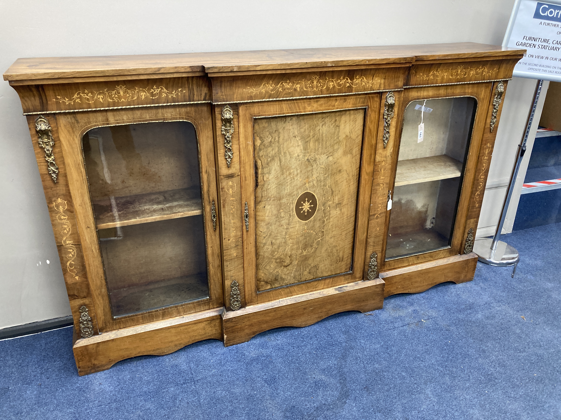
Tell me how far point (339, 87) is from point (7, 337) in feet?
6.55

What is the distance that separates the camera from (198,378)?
6.20 feet

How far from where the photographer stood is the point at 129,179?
5.67 ft

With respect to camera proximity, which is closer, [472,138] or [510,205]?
[472,138]

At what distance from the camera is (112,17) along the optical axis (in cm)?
175

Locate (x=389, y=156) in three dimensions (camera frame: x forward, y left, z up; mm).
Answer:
(2020, -518, 257)

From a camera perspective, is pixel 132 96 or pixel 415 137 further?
pixel 415 137

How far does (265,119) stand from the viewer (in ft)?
5.70

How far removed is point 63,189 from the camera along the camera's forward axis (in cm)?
159

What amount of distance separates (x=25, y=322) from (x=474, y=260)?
2467 millimetres

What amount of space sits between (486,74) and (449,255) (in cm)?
102

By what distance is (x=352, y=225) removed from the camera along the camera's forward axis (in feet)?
6.91

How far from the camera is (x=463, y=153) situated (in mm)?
2250

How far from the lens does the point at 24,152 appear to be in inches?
71.9

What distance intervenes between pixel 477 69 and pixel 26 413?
249 centimetres

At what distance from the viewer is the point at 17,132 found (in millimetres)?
1791

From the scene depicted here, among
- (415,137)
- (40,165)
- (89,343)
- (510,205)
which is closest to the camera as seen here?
(40,165)

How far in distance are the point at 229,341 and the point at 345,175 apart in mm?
965

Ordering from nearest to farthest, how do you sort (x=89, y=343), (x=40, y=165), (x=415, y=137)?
(x=40, y=165), (x=89, y=343), (x=415, y=137)

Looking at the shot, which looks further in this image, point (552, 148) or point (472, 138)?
point (552, 148)

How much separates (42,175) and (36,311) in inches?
36.4

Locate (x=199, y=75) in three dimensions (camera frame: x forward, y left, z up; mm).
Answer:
(1563, 298, 498)

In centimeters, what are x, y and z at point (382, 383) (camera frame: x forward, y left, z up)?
(187, -45, -76)
